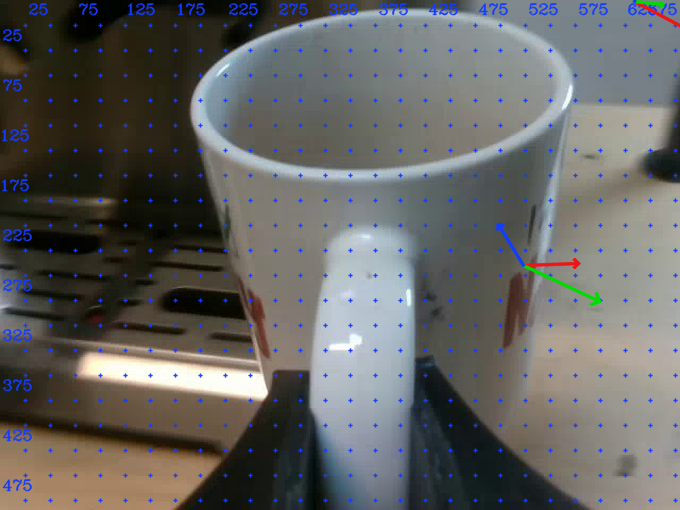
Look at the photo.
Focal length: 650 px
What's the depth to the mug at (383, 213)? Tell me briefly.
The mug at (383, 213) appears at a camera distance of 12.0 cm.
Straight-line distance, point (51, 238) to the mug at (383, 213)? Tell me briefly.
Measured in 3D, the distance from point (51, 238) to the mug at (383, 213) is 30.7 cm.
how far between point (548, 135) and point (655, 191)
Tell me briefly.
Point (548, 135) and point (655, 191) sit about 41.6 cm from each other.
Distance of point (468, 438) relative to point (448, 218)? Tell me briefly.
The actual distance between point (448, 218) and point (468, 438) is close to 5.3 cm.
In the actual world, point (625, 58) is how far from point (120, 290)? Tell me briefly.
In the real scene, point (625, 58) and point (120, 290) are separated by 53.5 cm, point to point.
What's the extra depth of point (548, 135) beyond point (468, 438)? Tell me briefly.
Subtracting the depth of point (468, 438) from that of point (548, 135) gives 5.1 cm.
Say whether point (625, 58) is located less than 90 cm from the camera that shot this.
yes
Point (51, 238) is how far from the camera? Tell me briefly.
The camera sees point (51, 238) at a depth of 37.2 cm.
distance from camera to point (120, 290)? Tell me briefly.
The distance between the lens and point (120, 290) is 33.3 cm.
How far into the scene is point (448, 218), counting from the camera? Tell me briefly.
Looking through the camera, point (448, 218) is about 12.5 cm away.
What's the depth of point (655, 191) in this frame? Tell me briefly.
Point (655, 191) lies at roughly 50.0 cm from the camera.
